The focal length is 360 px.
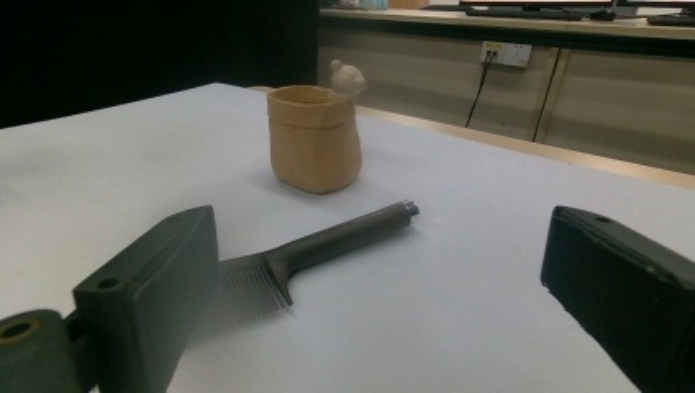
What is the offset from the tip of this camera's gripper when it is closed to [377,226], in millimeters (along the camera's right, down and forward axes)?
(13, 12, 132)

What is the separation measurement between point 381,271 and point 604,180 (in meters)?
0.256

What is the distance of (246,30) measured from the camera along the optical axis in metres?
1.121

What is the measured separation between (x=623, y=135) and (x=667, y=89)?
0.171 metres

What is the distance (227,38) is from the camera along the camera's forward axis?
1.073 metres

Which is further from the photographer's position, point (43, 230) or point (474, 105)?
point (474, 105)

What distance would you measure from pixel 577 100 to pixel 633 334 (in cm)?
144.4

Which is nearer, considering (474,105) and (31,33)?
(31,33)

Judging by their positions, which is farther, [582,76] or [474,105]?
[474,105]

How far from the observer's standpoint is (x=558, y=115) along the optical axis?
4.252 feet

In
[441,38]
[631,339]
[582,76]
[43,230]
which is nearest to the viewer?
[631,339]

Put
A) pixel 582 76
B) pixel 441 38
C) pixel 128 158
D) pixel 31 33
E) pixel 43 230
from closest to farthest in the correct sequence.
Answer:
pixel 43 230 < pixel 128 158 < pixel 31 33 < pixel 582 76 < pixel 441 38

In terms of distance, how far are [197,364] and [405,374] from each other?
9.9 centimetres

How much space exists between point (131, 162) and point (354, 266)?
10.64 inches

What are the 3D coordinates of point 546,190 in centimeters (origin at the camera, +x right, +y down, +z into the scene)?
(18.0, -0.5, 31.8)

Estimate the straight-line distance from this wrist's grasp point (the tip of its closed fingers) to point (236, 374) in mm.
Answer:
109

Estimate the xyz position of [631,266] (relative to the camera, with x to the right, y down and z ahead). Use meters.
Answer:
(0.053, 0.013, 0.066)

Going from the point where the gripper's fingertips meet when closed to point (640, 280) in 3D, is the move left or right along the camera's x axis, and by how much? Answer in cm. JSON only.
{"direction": "right", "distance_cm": 4.4}

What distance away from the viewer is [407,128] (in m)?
0.460

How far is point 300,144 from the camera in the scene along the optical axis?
28.9cm

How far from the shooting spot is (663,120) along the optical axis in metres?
1.116

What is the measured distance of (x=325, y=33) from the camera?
5.694 ft

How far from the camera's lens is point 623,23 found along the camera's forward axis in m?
1.140

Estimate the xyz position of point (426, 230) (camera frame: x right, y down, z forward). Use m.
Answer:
(0.060, 0.025, 0.265)

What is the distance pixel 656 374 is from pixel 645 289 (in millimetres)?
15

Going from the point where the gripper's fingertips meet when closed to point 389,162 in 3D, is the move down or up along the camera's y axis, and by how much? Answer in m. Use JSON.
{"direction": "up", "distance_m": 0.043}

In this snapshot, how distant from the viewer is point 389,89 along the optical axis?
1.657 meters
